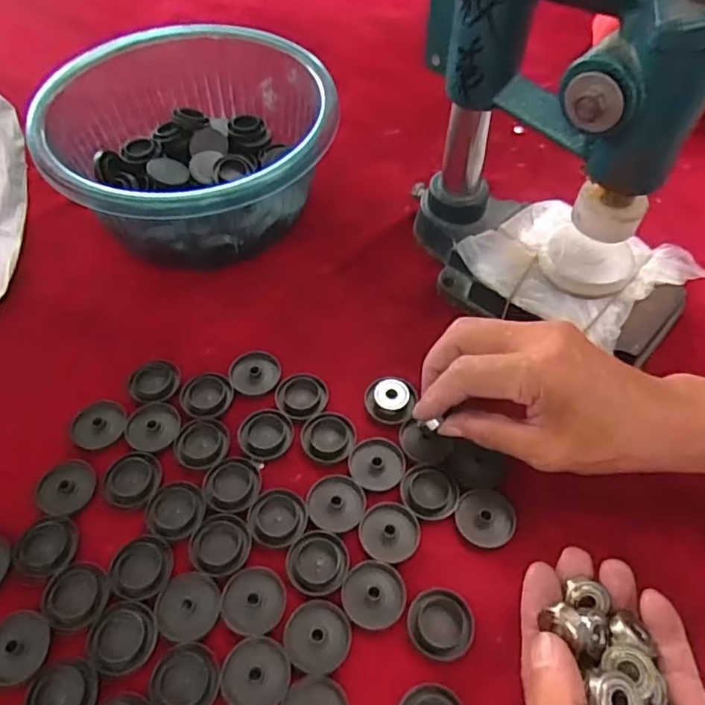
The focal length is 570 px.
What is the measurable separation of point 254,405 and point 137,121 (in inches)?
11.76

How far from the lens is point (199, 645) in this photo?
286mm

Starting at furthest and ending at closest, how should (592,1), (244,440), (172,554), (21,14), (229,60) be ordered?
1. (21,14)
2. (229,60)
3. (244,440)
4. (172,554)
5. (592,1)

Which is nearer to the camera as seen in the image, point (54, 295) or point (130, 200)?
point (130, 200)

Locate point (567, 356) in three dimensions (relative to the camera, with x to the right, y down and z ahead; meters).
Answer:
(0.105, 0.002, 0.281)

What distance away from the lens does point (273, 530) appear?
320 mm

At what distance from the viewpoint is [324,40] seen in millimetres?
588

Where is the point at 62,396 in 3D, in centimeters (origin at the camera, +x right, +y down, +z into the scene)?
(-18.9, 2.9, 37.4)

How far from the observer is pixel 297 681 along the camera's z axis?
0.28 meters

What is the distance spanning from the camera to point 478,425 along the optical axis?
323 millimetres

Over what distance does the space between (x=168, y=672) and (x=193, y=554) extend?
56 mm

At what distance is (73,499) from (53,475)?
0.070 ft

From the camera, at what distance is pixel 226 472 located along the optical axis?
0.34m

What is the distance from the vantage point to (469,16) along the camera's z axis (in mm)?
309

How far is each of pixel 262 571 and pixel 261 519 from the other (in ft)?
0.09

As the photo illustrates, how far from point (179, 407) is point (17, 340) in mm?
138

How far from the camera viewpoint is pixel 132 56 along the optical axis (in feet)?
1.52

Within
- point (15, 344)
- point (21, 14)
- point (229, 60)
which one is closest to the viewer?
point (15, 344)

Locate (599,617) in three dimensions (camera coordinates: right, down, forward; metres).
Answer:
(0.114, 0.122, 0.264)

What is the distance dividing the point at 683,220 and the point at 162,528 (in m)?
0.46

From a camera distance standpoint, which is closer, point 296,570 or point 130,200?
point 296,570

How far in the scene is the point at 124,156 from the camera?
1.553 ft
